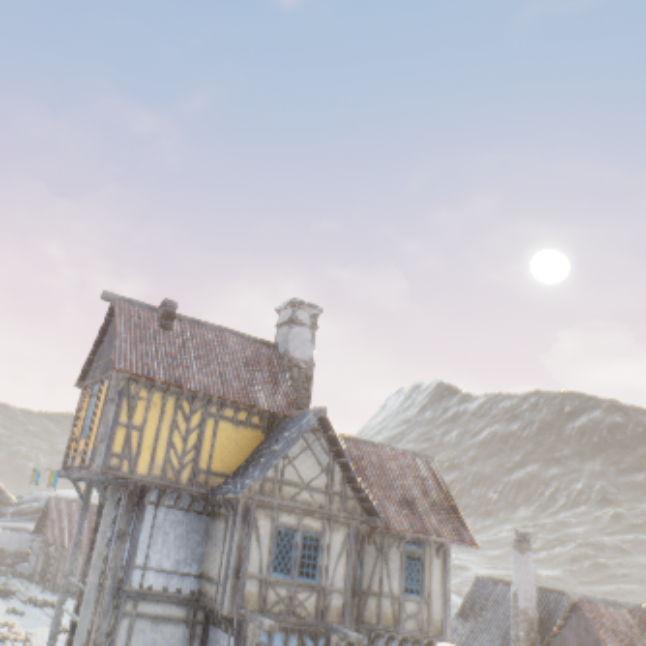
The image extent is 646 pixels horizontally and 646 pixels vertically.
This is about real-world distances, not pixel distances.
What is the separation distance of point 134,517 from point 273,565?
4493 millimetres

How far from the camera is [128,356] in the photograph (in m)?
19.5

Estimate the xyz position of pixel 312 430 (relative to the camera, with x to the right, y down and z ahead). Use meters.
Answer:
(-0.58, 3.39, 20.76)

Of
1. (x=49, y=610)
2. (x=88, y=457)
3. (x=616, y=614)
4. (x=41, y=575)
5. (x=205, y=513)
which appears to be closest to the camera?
(x=88, y=457)

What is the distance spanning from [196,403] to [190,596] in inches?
226

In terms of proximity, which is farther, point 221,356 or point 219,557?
point 221,356

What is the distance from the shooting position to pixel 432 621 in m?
22.9

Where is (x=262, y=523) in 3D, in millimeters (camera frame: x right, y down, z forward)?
(-2028, 5853, 19211)

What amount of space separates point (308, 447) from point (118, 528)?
6.38 metres

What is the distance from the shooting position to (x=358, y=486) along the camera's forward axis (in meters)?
20.6

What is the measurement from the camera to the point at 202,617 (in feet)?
65.8

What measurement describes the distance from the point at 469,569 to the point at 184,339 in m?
75.7

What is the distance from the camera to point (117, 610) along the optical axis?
18551 mm

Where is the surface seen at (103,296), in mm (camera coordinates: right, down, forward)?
(-7964, -872, 21217)

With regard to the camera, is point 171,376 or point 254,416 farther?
point 254,416

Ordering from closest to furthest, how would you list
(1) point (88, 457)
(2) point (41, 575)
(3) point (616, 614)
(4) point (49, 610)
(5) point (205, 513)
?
1. (1) point (88, 457)
2. (5) point (205, 513)
3. (3) point (616, 614)
4. (4) point (49, 610)
5. (2) point (41, 575)

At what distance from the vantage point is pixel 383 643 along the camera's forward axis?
22.5 meters

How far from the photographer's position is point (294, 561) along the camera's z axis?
1950cm

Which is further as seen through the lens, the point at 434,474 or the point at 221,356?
the point at 434,474

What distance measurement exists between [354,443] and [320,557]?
5769 mm

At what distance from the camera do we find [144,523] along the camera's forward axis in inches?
763

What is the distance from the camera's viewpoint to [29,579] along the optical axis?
46403 millimetres

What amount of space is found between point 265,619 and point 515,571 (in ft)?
53.0
